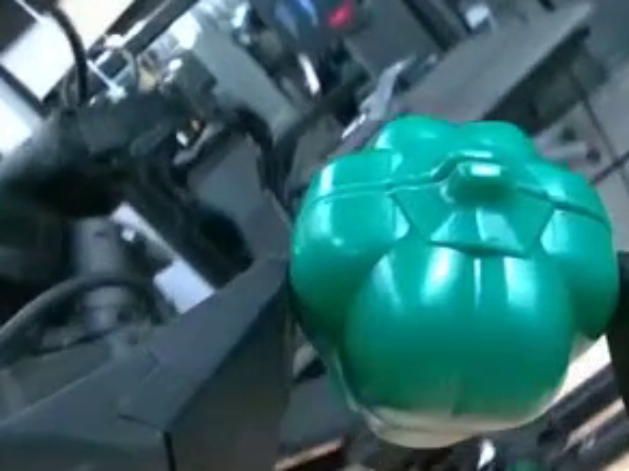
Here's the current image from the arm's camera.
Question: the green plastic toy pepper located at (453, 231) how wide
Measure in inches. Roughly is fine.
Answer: I'd say 2 in.

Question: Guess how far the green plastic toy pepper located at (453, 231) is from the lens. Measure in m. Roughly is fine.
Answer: Somewhere near 0.09 m.

